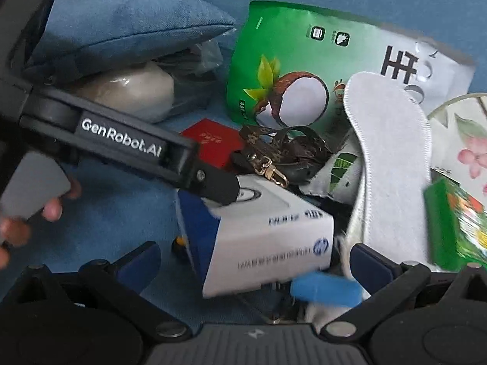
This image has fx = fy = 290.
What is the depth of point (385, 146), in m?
0.210
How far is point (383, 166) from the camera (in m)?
0.200
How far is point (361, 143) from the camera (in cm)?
21.1
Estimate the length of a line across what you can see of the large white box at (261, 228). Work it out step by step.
True size ≈ 7.7 cm
Opposite edges: (187, 247), (327, 213)
Apparent size = √((327 − 187)² + (247 − 213)²) = 144 px
